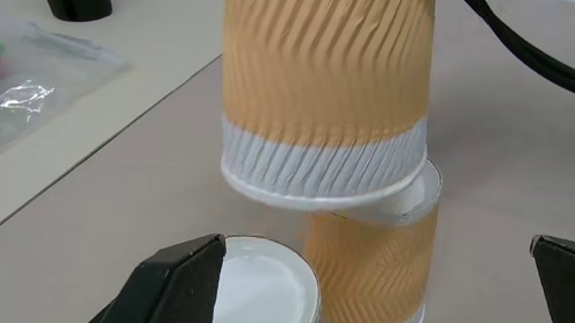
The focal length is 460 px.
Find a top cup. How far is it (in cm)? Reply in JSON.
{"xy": [328, 57], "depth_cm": 12.0}
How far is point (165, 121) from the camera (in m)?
0.355
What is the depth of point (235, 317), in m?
0.134
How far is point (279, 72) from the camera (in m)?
0.124
